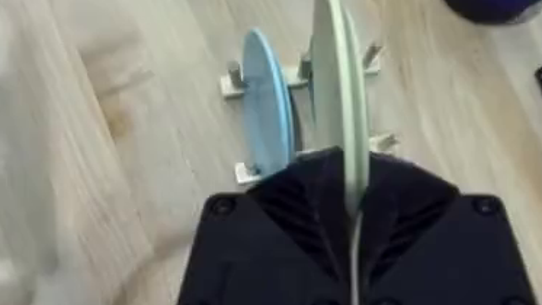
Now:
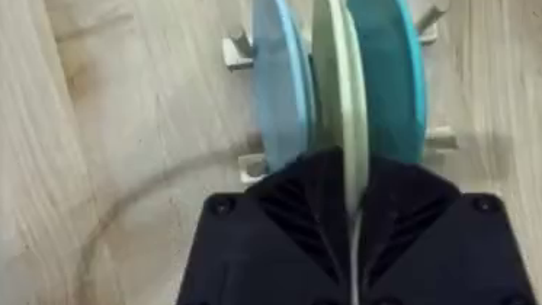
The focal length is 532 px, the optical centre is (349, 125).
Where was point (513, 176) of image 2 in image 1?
[456, 155]
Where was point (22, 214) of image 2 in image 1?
[84, 233]
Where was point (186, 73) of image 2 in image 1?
[199, 110]
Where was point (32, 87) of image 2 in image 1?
[83, 135]
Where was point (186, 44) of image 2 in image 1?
[196, 89]
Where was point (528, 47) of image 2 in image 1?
[451, 59]
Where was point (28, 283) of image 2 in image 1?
[93, 288]
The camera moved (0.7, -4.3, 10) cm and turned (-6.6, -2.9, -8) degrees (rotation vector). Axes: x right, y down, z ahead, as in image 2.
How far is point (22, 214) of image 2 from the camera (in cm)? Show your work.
Match in image 1: (84, 233)
Lens distortion: small
With the camera's turn undone = (84, 233) rotated by (6.6, 2.9, 8) degrees = (112, 134)
Parallax in x = 112 - 22 = 90 px
Pixels from centre = 112 - 349 = -237 px
Depth = (focal length * move right - pixels from centre * move ahead) / parallax = (532 * 0.7 - (-237) * 10) / 90 = (372.4 - (-2370)) / 90 = 2742.4 / 90 = 30.5 cm
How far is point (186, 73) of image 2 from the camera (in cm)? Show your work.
Match in image 1: (199, 110)
Lens distortion: small
With the camera's turn undone = (199, 110) rotated by (6.6, 2.9, 8) degrees = (234, 30)
Parallax in x = 234 - 186 = 48 px
Pixels from centre = 234 - 349 = -115 px
Depth = (focal length * move right - pixels from centre * move ahead) / parallax = (532 * 0.7 - (-115) * 10) / 48 = (372.4 - (-1150)) / 48 = 1522.4 / 48 = 31.7 cm
